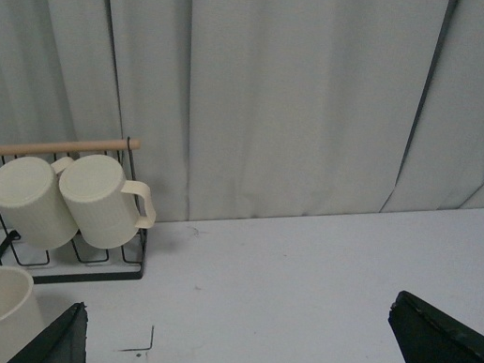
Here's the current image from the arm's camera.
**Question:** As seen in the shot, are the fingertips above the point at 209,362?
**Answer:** Yes

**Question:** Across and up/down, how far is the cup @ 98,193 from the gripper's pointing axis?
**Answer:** Left by 11.6 cm, down by 11.3 cm

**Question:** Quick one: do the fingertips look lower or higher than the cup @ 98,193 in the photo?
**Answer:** Lower

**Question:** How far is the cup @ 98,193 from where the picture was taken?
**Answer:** 41.7 cm

